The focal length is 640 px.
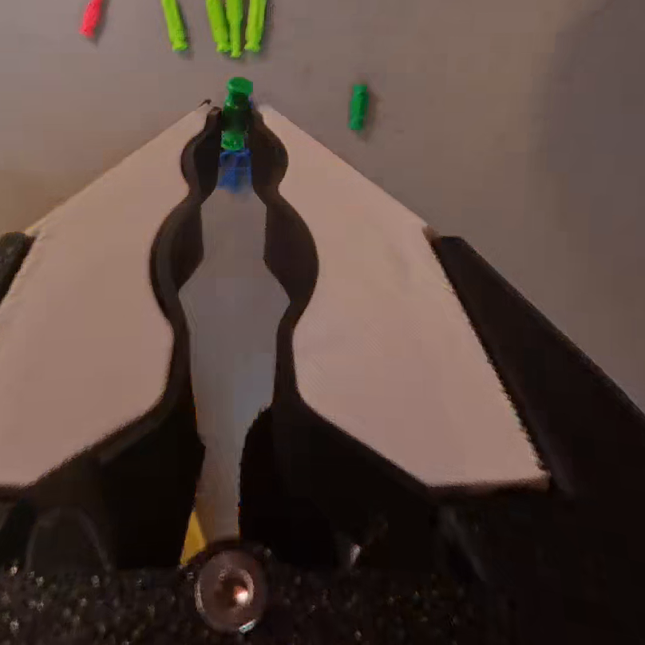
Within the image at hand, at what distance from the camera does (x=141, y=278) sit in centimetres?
8.7

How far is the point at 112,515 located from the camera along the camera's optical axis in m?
0.074

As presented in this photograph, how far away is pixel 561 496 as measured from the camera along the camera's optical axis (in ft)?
0.237

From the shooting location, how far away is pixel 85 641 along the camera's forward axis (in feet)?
0.176

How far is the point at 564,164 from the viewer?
9.76 inches

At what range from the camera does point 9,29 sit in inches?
9.94

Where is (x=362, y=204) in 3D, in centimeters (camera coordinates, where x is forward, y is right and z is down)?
(10.3, 0.6, -2.1)

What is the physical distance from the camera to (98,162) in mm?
263

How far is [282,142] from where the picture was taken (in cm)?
11.5

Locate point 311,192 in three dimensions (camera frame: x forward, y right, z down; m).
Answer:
(0.105, -0.002, -0.023)
